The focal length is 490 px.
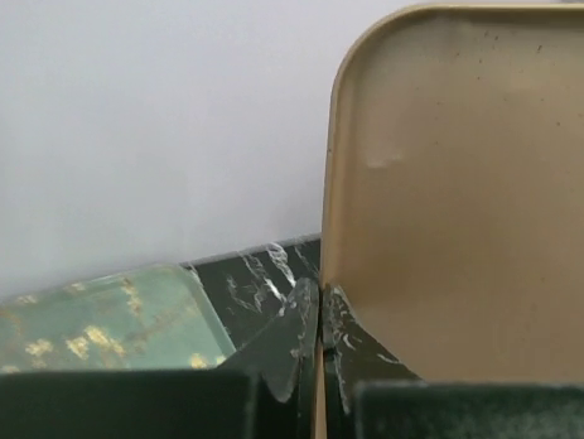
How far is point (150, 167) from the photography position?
58.9cm

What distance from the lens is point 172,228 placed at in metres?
0.669

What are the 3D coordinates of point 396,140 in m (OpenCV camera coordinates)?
(0.027, -0.020, 0.125)

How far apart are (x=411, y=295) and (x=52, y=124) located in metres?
0.471

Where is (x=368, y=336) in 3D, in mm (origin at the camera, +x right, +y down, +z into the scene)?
(16, 24, 100)

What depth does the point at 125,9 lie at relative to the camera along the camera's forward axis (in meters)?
0.465

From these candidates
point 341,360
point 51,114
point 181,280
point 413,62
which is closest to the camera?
point 341,360

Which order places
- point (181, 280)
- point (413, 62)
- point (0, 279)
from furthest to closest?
point (181, 280) > point (0, 279) > point (413, 62)

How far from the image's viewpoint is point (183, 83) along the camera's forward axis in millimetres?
538

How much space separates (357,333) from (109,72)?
1.542 feet

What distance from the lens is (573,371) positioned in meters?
0.130

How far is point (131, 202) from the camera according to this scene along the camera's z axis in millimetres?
612

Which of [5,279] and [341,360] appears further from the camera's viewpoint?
[5,279]

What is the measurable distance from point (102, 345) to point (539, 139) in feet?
1.871

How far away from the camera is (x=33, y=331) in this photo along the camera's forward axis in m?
0.588

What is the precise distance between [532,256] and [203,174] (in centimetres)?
53.8

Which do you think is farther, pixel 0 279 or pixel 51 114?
pixel 0 279

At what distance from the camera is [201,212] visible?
2.201 ft

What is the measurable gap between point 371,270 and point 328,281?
0.013 metres

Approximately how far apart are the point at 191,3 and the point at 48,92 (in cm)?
16.0

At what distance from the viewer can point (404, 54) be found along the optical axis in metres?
0.117

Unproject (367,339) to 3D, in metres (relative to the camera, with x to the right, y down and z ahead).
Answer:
(0.015, 0.024, 0.098)

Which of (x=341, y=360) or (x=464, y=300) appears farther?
(x=464, y=300)
